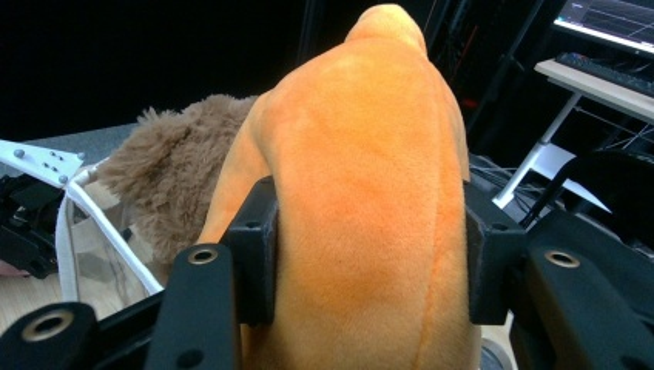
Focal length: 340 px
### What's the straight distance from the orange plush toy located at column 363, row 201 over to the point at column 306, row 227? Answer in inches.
0.6 inches

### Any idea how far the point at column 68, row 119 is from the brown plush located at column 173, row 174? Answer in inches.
49.6 inches

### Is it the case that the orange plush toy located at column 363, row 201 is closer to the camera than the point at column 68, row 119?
Yes

